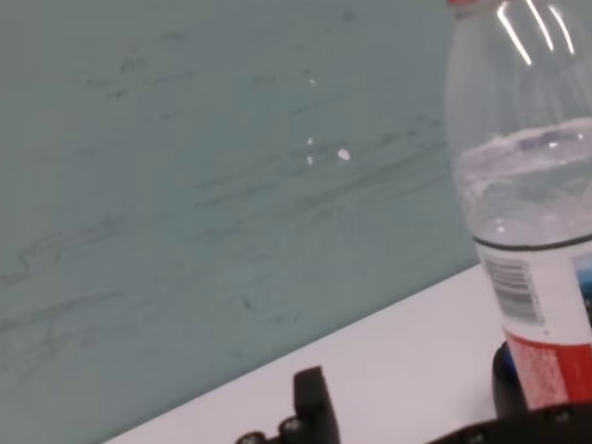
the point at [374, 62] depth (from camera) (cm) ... 52.6
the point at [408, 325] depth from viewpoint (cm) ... 51.1
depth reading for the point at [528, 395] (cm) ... 26.8
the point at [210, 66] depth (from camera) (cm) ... 48.7
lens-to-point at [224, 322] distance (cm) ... 51.5
